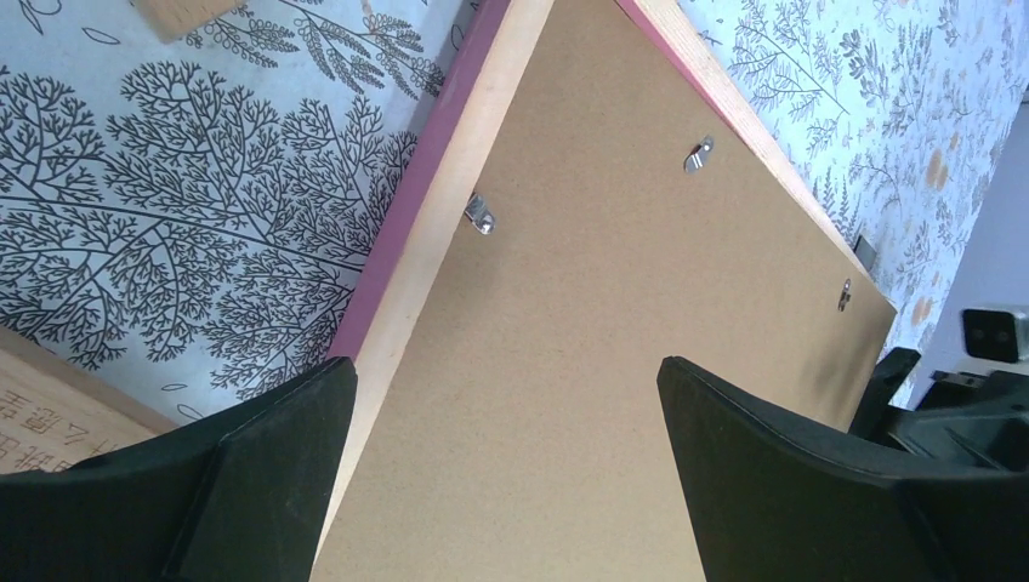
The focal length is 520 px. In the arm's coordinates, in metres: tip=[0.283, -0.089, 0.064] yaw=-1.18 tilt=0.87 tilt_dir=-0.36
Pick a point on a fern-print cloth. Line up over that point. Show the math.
Fern-print cloth: pixel (880, 81)
Where the gripper would land: (429, 321)
Offset right in the image ≈ 0.400 m
Offset up in the image ≈ 0.110 m
Image right, in the arm's axes = (cos(yaw), sin(yaw)) = (cos(-1.18), sin(-1.18)) = (0.381, -0.925)
Image up, in the arm's axes = (-sin(yaw), cos(yaw)) = (0.925, 0.381)
Move = offset right · image right + offset up · image up = 0.400 · (0.381, -0.925) + 0.110 · (0.925, 0.381) = (0.254, -0.328) m
New position = tip + move = (0.283, -0.089) + (0.254, -0.328) = (0.537, -0.417) m
Distance to move = √(0.254² + (-0.328)²) = 0.415 m
Lined up already (within 0.02 m)? 0.415 ≥ 0.02, so no
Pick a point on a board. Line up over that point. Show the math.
Board: pixel (648, 261)
Where the gripper would land: (429, 321)
Offset right in the image ≈ 0.117 m
Offset up in the image ≈ 0.007 m
Image right, in the arm's axes = (cos(yaw), sin(yaw)) = (cos(-1.18), sin(-1.18)) = (0.381, -0.925)
Image up, in the arm's axes = (-sin(yaw), cos(yaw)) = (0.925, 0.381)
Move = offset right · image right + offset up · image up = 0.117 · (0.381, -0.925) + 0.007 · (0.925, 0.381) = (0.051, -0.106) m
New position = tip + move = (0.283, -0.089) + (0.051, -0.106) = (0.334, -0.195) m
Distance to move = √(0.051² + (-0.106)²) = 0.118 m
Lined up already (within 0.02 m)? 0.118 ≥ 0.02, so no
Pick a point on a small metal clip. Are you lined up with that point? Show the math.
Small metal clip: pixel (694, 163)
Where the gripper would land: (429, 321)
Offset right in the image ≈ 0.147 m
Offset up in the image ≈ 0.052 m
Image right, in the arm's axes = (cos(yaw), sin(yaw)) = (cos(-1.18), sin(-1.18)) = (0.381, -0.925)
Image up, in the arm's axes = (-sin(yaw), cos(yaw)) = (0.925, 0.381)
Move = offset right · image right + offset up · image up = 0.147 · (0.381, -0.925) + 0.052 · (0.925, 0.381) = (0.104, -0.116) m
New position = tip + move = (0.283, -0.089) + (0.104, -0.116) = (0.387, -0.205) m
Distance to move = √(0.104² + (-0.116)²) = 0.156 m
Lined up (within 0.02 m)? 0.156 ≥ 0.02, so no
